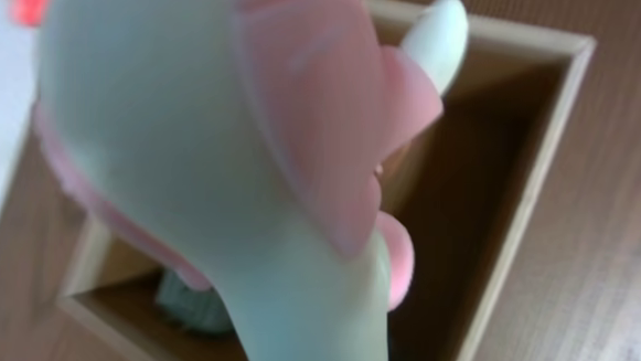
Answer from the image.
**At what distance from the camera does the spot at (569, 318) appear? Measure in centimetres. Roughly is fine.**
19

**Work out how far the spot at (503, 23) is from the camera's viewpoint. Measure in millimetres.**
230

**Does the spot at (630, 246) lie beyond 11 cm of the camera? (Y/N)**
Y

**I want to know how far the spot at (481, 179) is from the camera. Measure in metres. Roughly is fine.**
0.22

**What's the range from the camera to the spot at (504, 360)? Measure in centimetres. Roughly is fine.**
20

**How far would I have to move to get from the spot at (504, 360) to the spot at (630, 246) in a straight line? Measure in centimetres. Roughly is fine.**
9

